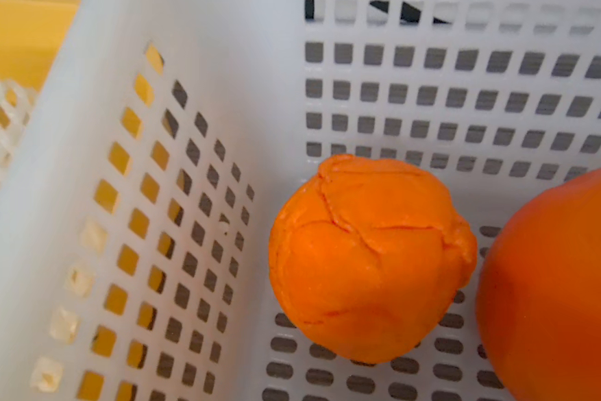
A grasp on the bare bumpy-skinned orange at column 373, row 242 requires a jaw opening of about 56 millimeters.
